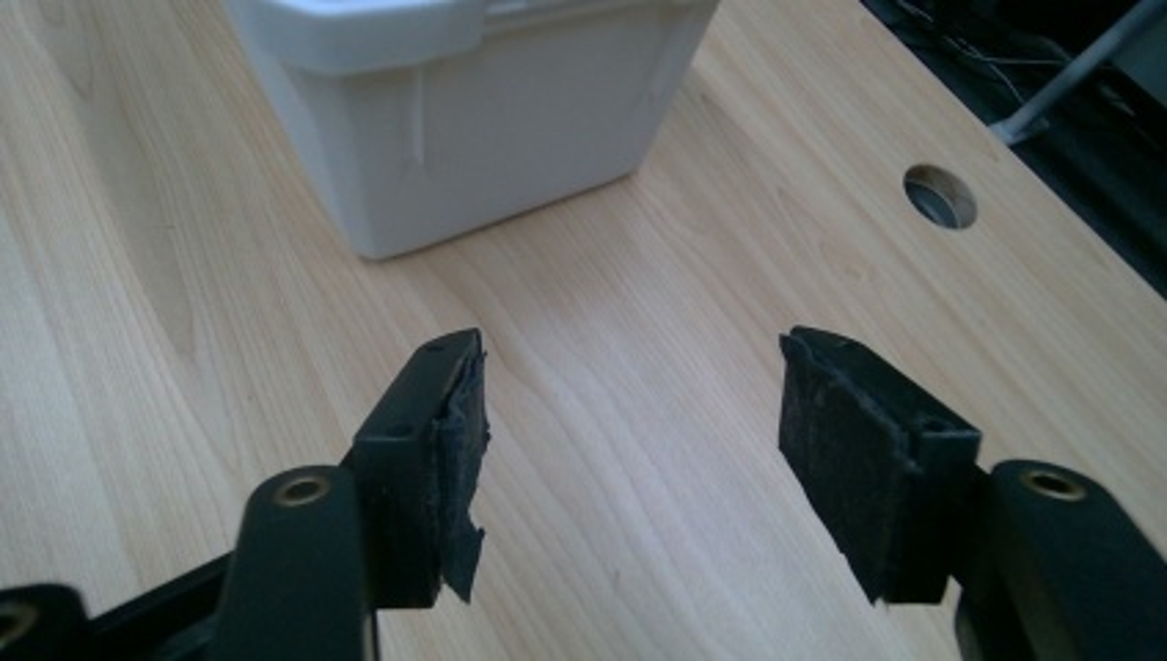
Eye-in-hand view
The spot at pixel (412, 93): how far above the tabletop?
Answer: 9.4 cm
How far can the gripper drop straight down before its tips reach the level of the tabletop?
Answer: 13.5 cm
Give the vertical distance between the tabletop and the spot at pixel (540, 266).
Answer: 0.0 cm
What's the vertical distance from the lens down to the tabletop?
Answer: 23.5 cm
